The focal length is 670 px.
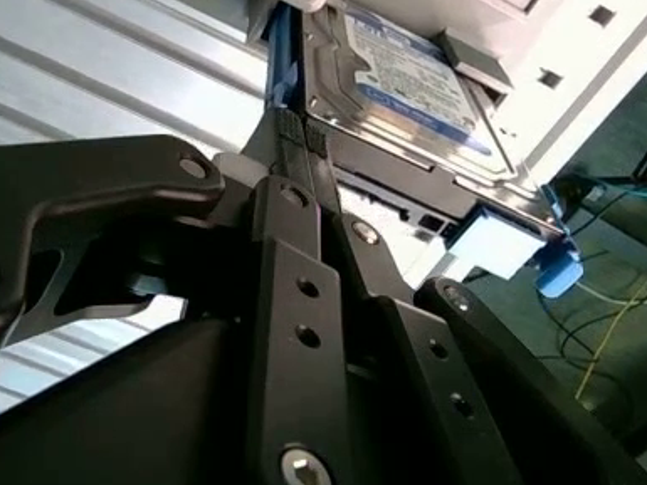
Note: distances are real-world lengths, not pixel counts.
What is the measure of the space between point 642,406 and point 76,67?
5.906 ft

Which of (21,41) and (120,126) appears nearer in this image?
(21,41)

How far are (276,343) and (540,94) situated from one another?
0.335 meters

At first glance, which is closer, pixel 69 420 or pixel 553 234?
pixel 69 420

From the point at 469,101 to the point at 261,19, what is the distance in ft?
0.327

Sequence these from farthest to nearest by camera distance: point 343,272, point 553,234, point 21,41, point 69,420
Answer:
point 21,41, point 553,234, point 343,272, point 69,420

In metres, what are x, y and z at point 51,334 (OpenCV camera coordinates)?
(-0.200, 0.068, 0.473)

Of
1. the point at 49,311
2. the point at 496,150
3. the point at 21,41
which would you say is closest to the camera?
the point at 49,311

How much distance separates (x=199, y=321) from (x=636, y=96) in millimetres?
1378

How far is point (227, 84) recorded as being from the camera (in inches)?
14.27

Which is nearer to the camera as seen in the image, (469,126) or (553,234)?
(553,234)

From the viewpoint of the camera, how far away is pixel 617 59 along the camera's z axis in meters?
0.367

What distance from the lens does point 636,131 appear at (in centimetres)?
133.9

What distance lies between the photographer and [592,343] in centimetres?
166.2

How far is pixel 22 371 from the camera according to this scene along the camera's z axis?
0.495 m

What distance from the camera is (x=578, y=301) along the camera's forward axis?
1.586 m

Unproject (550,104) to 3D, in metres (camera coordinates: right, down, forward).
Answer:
(0.125, -0.077, 0.382)

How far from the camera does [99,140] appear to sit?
4.08 inches

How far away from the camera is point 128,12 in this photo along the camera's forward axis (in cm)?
33.4

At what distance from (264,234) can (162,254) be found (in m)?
0.018

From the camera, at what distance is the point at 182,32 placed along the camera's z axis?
0.343 meters

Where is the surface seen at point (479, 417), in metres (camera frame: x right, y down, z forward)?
(0.020, 0.022, 0.089)

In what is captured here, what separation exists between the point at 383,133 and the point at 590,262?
1404 millimetres
